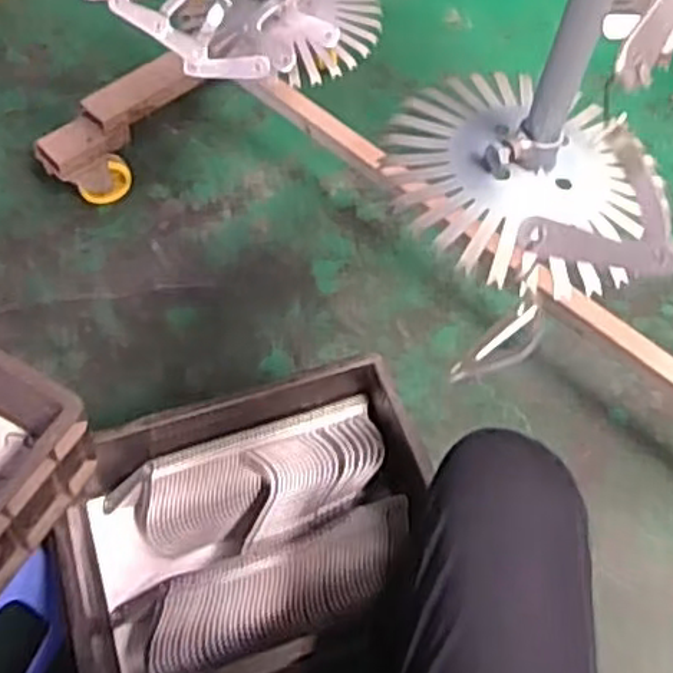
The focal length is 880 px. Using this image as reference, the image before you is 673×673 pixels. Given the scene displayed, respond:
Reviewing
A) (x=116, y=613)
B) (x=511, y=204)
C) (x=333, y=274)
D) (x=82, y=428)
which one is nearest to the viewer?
(x=511, y=204)

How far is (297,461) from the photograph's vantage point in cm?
89.7

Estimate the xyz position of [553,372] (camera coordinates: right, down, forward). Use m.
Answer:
(0.293, 0.045, 1.203)

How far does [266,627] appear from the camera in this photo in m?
0.85

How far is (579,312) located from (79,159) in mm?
698

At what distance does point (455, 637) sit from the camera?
0.60m

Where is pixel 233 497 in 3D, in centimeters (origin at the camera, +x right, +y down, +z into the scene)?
(-10.2, 15.5, 90.8)

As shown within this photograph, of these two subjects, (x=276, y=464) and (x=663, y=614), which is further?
(x=663, y=614)

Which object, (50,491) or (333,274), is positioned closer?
(50,491)

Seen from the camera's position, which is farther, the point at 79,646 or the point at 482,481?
the point at 79,646

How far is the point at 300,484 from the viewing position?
89.3 centimetres

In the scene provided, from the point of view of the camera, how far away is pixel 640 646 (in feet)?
3.29

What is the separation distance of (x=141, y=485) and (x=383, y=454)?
246mm

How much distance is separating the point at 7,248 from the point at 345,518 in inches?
26.46

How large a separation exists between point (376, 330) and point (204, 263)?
262mm

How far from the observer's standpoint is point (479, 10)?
63.32 inches

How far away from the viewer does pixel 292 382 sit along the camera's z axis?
907 millimetres

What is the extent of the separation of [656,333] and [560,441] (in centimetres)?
22.7

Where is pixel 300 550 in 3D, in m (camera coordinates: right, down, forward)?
(-0.034, 0.200, 0.881)

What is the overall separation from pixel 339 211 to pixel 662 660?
71.5cm

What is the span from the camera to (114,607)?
0.88 m

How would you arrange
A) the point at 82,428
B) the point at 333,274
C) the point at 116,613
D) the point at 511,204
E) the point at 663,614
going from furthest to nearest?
the point at 333,274 → the point at 663,614 → the point at 116,613 → the point at 82,428 → the point at 511,204

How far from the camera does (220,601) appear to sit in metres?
0.85
